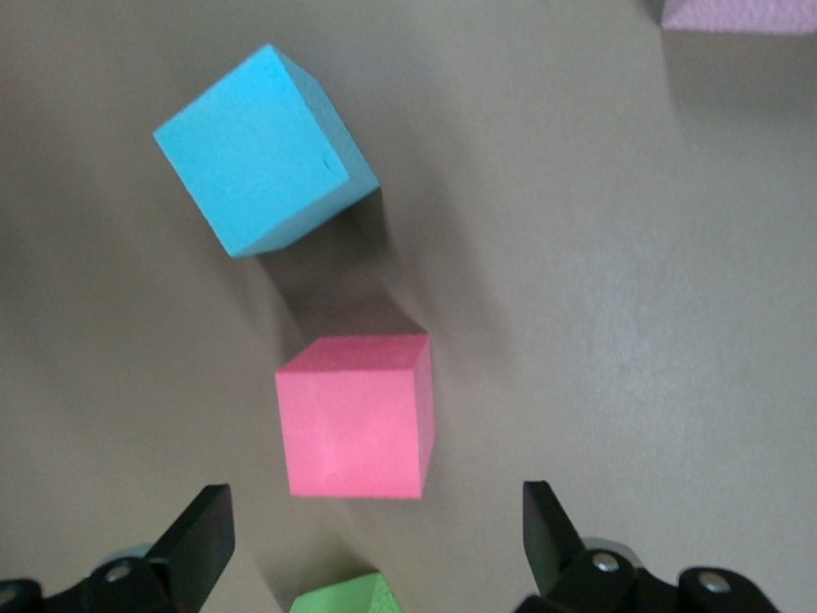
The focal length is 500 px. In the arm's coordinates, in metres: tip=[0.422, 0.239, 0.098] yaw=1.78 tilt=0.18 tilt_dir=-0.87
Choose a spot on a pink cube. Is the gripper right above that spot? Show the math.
Pink cube: pixel (355, 395)
Going straight down, the gripper lands at: (400, 431)
Gap right in the image ≈ -0.019 m
Gap up in the image ≈ 0.015 m
Image right, in the arm's axes = (cos(yaw), sin(yaw)) = (cos(1.78), sin(1.78)) = (-0.208, 0.978)
Image up, in the arm's axes = (-sin(yaw), cos(yaw)) = (-0.978, -0.208)
Move = gap right × image right + gap up × image up = -0.019 × (-0.208, 0.978) + 0.015 × (-0.978, -0.208) = (-0.011, -0.022) m
Goal = tip + move = (0.422, 0.239) + (-0.011, -0.022) = (0.411, 0.217) m
Distance to move = √((-0.011)² + (-0.022)²) = 0.025 m
Lined up (within 0.02 m)? 0.025 ≥ 0.02, so no
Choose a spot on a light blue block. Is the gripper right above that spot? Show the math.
Light blue block: pixel (262, 150)
Going straight down, the gripper lands at: (400, 431)
Gap right in the image ≈ -0.053 m
Gap up in the image ≈ 0.113 m
Image right, in the arm's axes = (cos(yaw), sin(yaw)) = (cos(1.78), sin(1.78)) = (-0.208, 0.978)
Image up, in the arm's axes = (-sin(yaw), cos(yaw)) = (-0.978, -0.208)
Move = gap right × image right + gap up × image up = -0.053 × (-0.208, 0.978) + 0.113 × (-0.978, -0.208) = (-0.099, -0.075) m
Goal = tip + move = (0.422, 0.239) + (-0.099, -0.075) = (0.323, 0.164) m
Distance to move = √((-0.099)² + (-0.075)²) = 0.124 m
Lined up (within 0.02 m)? 0.124 ≥ 0.02, so no
